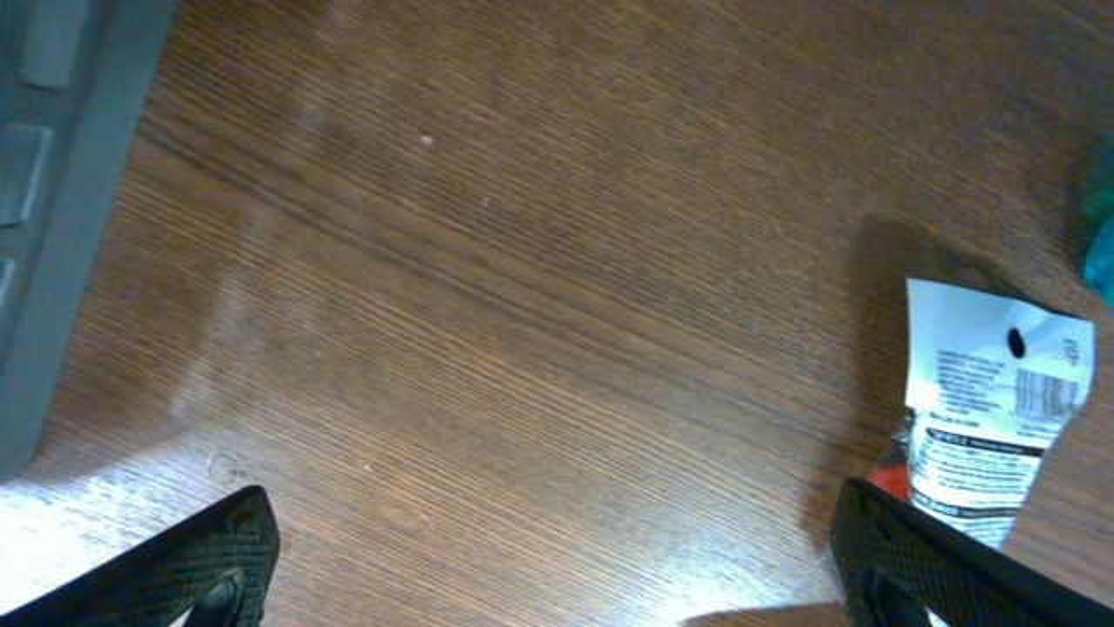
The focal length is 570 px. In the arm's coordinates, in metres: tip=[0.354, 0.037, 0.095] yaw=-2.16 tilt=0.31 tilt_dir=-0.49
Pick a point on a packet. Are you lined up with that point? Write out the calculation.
Packet: at (999, 354)
Going straight down, the gripper lands at: (564, 368)
Offset right in the image ~ 0.133 m
Offset up in the image ~ 0.012 m
Image right, in the arm's axes = (cos(yaw), sin(yaw)) = (cos(-2.16), sin(-2.16)) = (-0.556, -0.831)
Image up, in the arm's axes = (-sin(yaw), cos(yaw)) = (0.831, -0.556)
Move = offset right * image right + offset up * image up = 0.133 * (-0.556, -0.831) + 0.012 * (0.831, -0.556) = (-0.064, -0.117) m
Target = tip + move = (0.354, 0.037) + (-0.064, -0.117) = (0.290, -0.080) m
Distance to move = sqrt((-0.064)**2 + (-0.117)**2) = 0.133 m
Lined up (within 0.02 m)? 0.133 >= 0.02, so no
